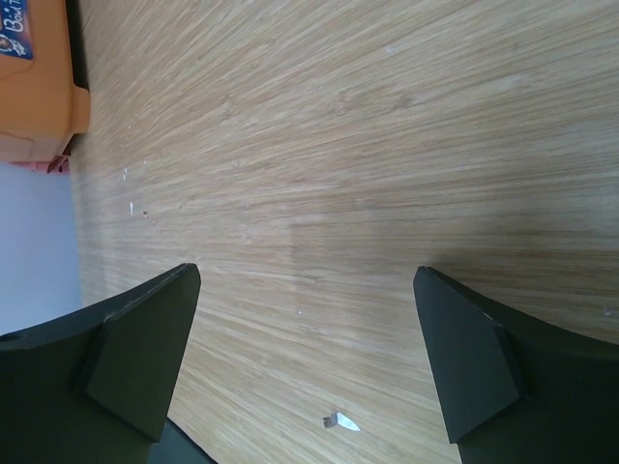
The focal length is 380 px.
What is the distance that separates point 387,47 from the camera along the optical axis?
15.7cm

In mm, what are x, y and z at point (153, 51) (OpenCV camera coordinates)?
(-146, -166, 347)

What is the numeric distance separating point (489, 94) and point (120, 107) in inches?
16.79

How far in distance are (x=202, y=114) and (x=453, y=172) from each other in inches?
8.12

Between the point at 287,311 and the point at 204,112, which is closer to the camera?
the point at 287,311

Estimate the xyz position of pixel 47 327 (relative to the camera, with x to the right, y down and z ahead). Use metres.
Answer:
(-0.059, 0.021, 0.084)

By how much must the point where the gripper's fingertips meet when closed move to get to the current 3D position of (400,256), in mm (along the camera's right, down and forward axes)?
(41, -7, 10)

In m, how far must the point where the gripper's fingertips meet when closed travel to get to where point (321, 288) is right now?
0.051

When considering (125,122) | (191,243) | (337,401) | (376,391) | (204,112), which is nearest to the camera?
(376,391)

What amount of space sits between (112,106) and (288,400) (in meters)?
0.410

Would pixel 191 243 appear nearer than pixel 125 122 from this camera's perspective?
Yes

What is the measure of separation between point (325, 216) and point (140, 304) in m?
0.109

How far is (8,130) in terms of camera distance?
19.54 inches

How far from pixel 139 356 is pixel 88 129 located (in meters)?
0.565

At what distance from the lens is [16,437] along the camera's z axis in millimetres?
64

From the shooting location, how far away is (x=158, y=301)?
11.3 centimetres

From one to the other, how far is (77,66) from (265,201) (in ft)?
1.768

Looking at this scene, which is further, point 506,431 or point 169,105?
point 169,105

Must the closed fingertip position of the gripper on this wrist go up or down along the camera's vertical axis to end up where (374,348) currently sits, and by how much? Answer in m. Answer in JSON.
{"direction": "down", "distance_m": 0.036}

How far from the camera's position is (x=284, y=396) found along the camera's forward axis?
0.232 meters

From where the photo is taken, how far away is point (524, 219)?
122mm

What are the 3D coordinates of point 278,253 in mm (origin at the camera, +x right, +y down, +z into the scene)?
(-19, 13, 225)

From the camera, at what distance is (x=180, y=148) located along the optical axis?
0.317 metres

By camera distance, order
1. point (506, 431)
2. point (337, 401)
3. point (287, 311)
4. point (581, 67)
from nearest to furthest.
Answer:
1. point (506, 431)
2. point (581, 67)
3. point (337, 401)
4. point (287, 311)

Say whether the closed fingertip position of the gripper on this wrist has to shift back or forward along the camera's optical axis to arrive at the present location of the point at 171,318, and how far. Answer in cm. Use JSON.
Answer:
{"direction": "back", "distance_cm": 2.5}

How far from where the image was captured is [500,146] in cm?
12.6

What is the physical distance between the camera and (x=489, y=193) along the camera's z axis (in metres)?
0.130
